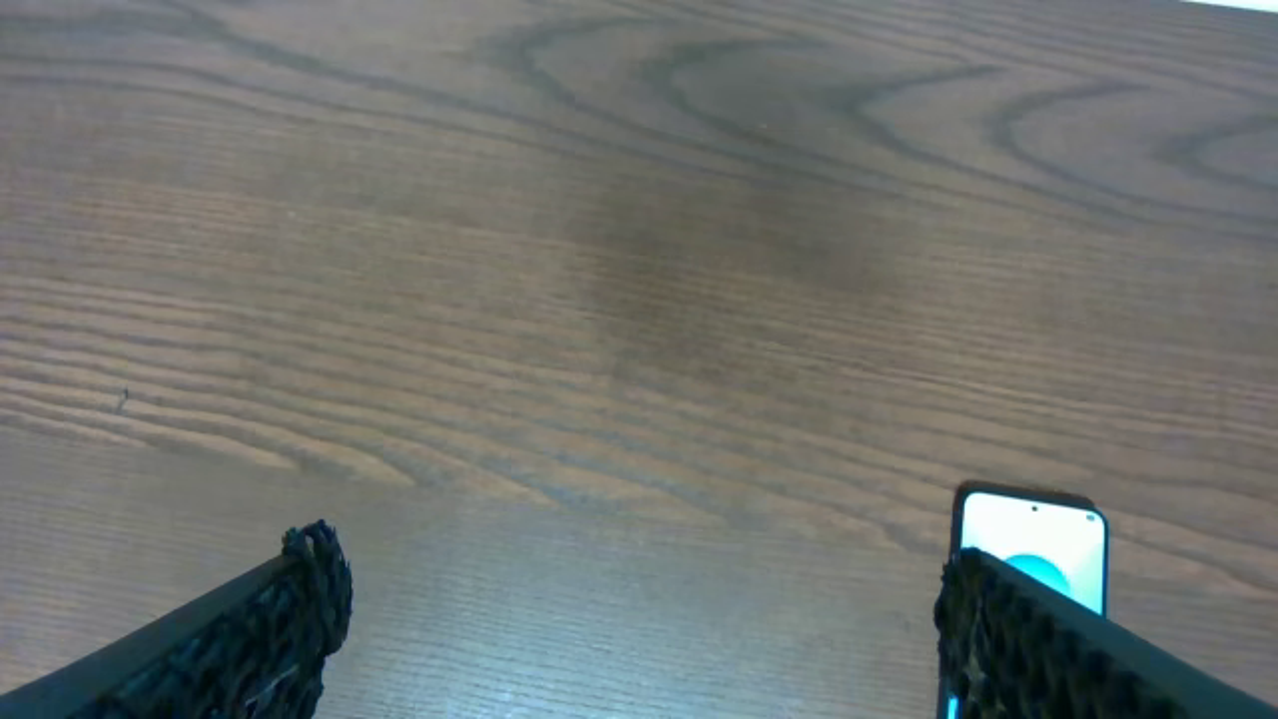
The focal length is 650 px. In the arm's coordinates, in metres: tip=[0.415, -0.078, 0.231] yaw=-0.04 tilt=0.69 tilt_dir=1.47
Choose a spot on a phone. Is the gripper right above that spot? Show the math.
Phone: at (1041, 528)
Spot straight below the gripper: (619, 536)
Error right in the picture ≈ 0.211 m
Error up in the picture ≈ 0.004 m
Picture right, in the arm's axes = (cos(yaw), sin(yaw)) = (cos(-0.04), sin(-0.04)) = (0.999, -0.040)
Picture up, in the arm's axes = (-sin(yaw), cos(yaw)) = (0.040, 0.999)
Move = error right × picture right + error up × picture up = 0.211 × (0.999, -0.040) + 0.004 × (0.040, 0.999) = (0.211, -0.004) m
Goal = tip + move = (0.415, -0.078) + (0.211, -0.004) = (0.626, -0.082) m
Distance to move = √(0.211² + (-0.004)²) = 0.211 m
Lined up (within 0.02 m)? 0.211 ≥ 0.02, so no
